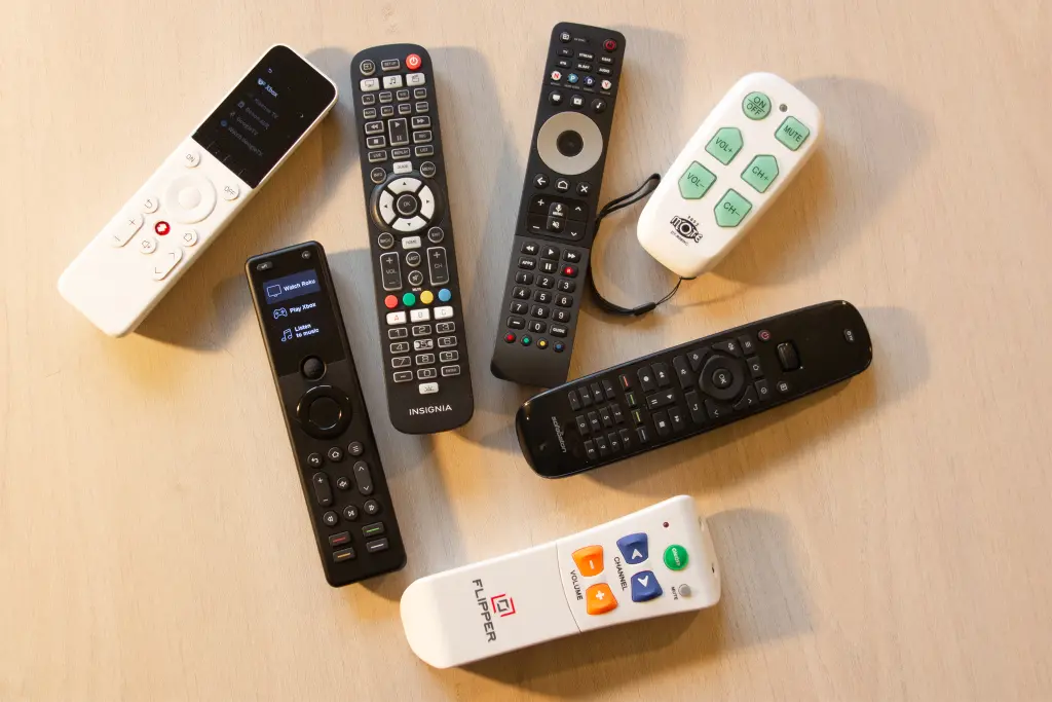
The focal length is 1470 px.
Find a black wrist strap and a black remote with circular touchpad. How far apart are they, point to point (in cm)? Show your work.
Black wrist strap: pixel (599, 220), depth ~ 82.7 cm
Black remote with circular touchpad: pixel (324, 414), depth ~ 79.6 cm
Offset across the image ~ 18.5 cm
Depth offset = 82.7 - 79.6 = 3.1 cm
Total distance = sqrt(offset across the image**2 + depth offset**2) = sqrt(18.5**2 + 3.1**2) = 18.8 cm
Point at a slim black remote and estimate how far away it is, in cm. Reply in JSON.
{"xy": [410, 239], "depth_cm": 80.6}
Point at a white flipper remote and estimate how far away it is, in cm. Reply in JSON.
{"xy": [566, 586], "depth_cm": 78.8}
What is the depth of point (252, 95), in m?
0.808
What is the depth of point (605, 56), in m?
0.818
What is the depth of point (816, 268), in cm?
82.9
